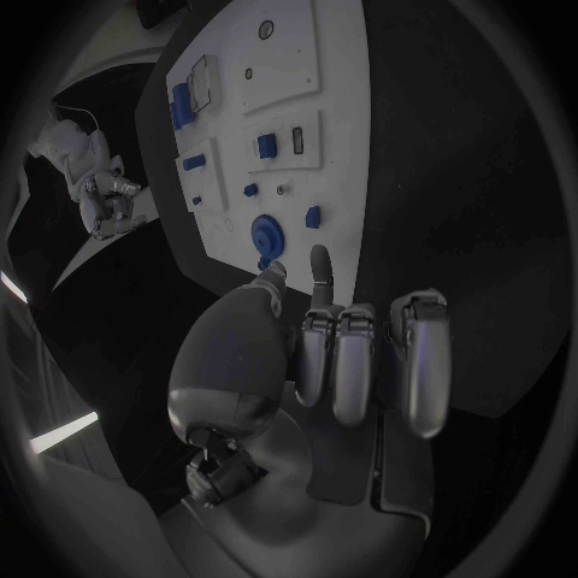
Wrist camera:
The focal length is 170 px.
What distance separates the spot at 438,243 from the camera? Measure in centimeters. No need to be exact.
~13 cm
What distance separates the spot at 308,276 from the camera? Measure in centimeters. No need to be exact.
~26 cm
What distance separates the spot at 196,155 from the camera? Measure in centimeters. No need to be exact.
~23 cm
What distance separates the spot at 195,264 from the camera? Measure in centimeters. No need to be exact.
~53 cm
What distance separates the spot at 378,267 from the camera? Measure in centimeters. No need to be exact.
~19 cm
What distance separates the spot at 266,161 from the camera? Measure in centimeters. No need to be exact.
~19 cm
